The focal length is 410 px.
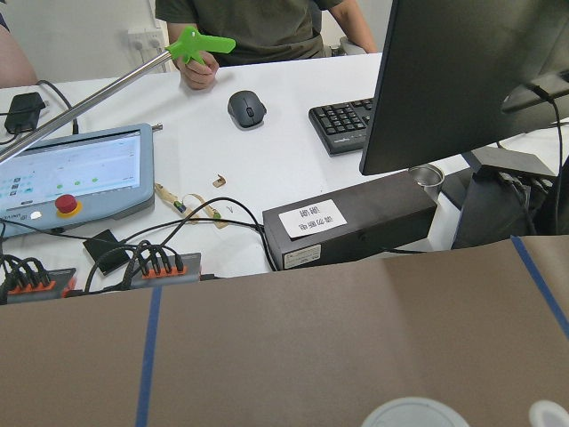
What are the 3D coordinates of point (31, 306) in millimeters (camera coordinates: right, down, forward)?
(-266, 99, 430)

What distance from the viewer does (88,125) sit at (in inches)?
32.93

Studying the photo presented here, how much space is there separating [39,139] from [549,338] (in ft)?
2.564

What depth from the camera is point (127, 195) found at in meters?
0.649

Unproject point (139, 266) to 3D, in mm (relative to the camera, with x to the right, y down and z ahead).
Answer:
(-186, 69, 521)

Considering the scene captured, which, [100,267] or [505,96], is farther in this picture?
[100,267]

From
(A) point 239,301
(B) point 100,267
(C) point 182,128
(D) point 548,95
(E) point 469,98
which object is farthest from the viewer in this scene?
(C) point 182,128

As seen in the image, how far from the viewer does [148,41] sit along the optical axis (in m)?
2.071

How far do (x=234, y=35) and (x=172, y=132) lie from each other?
1.612 feet

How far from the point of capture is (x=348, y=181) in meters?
0.703

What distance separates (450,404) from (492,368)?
0.055m

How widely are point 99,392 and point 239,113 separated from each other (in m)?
0.577

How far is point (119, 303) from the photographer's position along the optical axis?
43.0 centimetres

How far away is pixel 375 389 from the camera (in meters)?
0.361

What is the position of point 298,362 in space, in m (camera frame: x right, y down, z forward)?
(0.012, 0.139, 0.380)

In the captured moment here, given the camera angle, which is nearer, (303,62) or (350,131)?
(350,131)

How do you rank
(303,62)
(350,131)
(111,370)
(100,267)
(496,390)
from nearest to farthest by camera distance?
(496,390)
(111,370)
(100,267)
(350,131)
(303,62)

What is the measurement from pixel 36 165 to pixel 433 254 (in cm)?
66.0

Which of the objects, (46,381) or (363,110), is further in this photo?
(363,110)

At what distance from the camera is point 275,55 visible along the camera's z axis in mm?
1187

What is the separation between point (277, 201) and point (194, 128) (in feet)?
0.882

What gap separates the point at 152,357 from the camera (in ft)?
1.275

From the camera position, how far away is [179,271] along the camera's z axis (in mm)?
544
